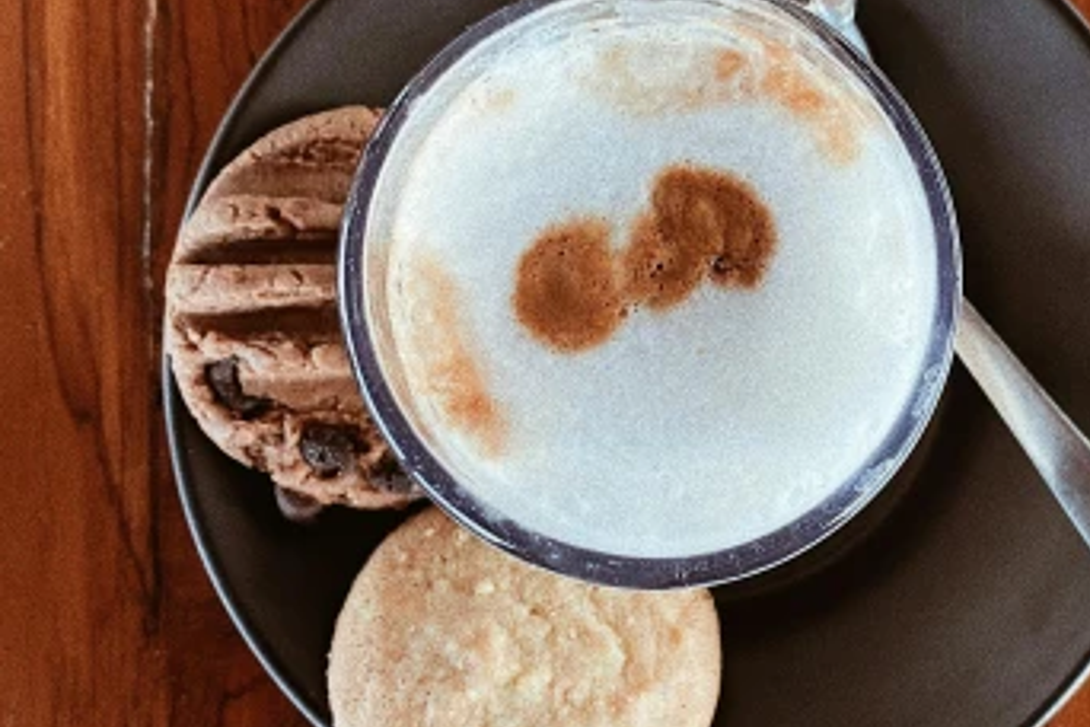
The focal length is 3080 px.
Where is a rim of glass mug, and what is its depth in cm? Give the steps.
Pixel: (607, 559)
Edges: (339, 253), (951, 355)
Size in pixels = sqrt((951 - 339)**2 + (355 - 253)**2) = 620 px
Physical size ~ 8.5 cm
Depth = focal length * physical size / size in pixels = 3080 * 8.5 / 620 = 42.2 cm
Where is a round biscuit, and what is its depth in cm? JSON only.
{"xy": [514, 690], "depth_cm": 44.0}
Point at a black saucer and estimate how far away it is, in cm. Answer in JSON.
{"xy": [960, 514], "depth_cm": 44.8}
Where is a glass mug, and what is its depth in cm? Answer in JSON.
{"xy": [658, 259], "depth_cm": 44.7}
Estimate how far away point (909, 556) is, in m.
0.449
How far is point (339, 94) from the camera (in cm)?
44.8
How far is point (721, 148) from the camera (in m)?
0.453
